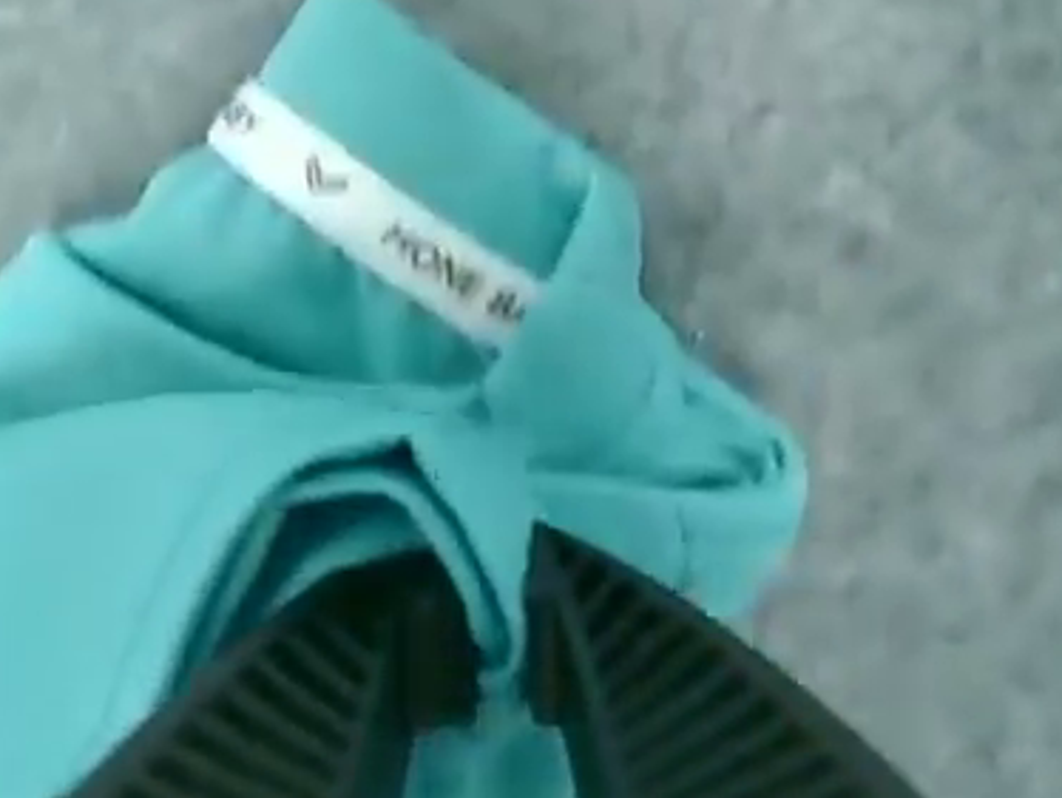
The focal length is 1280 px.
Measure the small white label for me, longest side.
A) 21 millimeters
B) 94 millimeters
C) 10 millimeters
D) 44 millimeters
D
